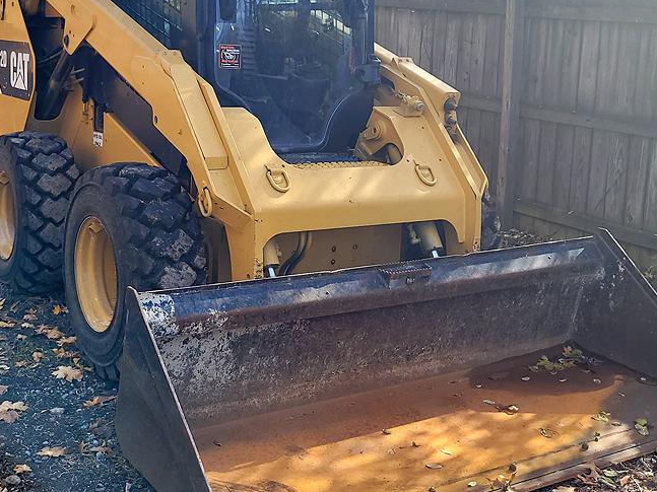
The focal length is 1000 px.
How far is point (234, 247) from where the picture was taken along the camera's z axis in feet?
15.9

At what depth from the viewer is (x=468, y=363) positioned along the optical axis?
5.26 meters

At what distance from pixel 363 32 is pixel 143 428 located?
112 inches

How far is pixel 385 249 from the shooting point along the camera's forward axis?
556 cm

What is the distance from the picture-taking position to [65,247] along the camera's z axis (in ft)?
18.0

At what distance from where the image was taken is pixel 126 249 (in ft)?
15.7

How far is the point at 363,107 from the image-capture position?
5.80 m

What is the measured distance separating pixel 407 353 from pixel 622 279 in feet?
4.36

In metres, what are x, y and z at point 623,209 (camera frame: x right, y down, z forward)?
(2.20, -0.28, 7.72)

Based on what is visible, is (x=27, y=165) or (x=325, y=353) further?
(x=27, y=165)

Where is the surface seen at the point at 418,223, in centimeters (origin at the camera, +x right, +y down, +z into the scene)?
(49, -12, 554)

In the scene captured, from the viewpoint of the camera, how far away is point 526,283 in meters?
5.34

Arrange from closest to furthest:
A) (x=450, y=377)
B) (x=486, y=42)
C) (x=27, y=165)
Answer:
(x=450, y=377) < (x=27, y=165) < (x=486, y=42)

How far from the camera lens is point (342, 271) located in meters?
4.64

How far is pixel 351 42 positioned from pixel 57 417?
270cm

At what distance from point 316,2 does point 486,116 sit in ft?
11.4

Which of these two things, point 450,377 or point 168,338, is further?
point 450,377

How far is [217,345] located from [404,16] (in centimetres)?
595

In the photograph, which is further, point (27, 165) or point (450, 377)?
point (27, 165)

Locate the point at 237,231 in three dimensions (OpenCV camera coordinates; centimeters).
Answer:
(-44, -7, 480)

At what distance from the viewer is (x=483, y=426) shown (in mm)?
4709

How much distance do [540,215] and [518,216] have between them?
0.82 ft

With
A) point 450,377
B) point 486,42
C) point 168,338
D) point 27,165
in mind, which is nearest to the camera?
point 168,338
